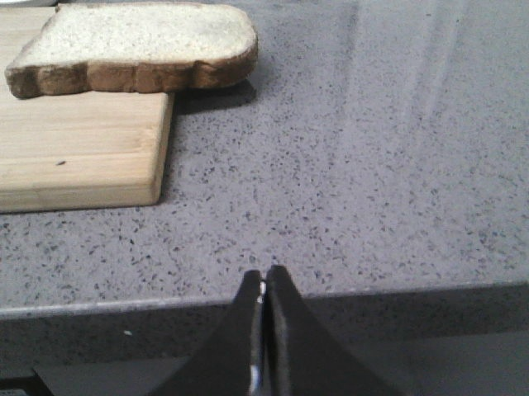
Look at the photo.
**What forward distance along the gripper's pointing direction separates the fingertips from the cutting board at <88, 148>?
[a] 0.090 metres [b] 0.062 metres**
a

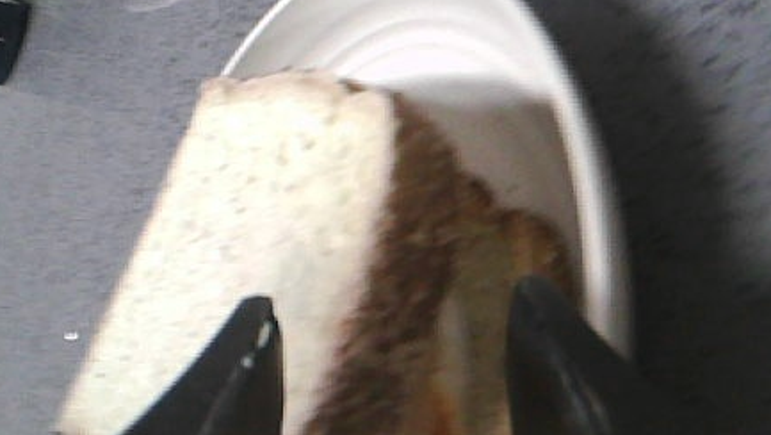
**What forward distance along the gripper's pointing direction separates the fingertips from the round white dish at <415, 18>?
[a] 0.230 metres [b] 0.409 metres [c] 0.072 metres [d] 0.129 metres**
d

